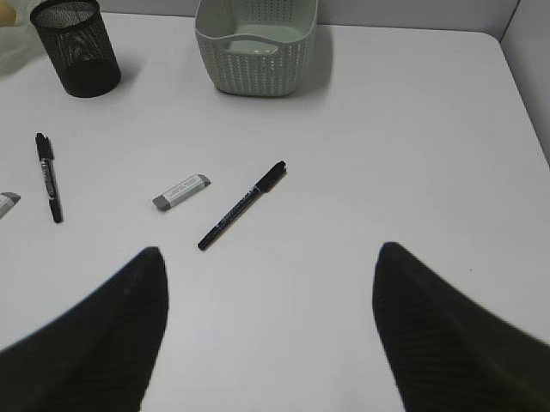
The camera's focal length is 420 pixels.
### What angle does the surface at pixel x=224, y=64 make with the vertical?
7°.

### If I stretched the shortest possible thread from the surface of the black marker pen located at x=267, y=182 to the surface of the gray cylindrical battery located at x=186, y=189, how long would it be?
37 mm.

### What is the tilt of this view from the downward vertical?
36°.

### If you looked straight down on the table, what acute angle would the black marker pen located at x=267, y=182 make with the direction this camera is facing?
47°.

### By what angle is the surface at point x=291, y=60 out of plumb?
8°.

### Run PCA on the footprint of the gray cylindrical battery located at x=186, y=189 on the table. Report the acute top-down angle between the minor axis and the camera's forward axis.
40°.

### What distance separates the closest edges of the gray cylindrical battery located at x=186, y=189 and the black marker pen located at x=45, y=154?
94 mm.

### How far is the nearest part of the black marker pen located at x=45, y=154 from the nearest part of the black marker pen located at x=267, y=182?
138 mm.

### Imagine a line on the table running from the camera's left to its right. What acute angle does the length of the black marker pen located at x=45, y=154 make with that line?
65°.

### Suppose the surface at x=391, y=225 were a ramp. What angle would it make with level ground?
0°.

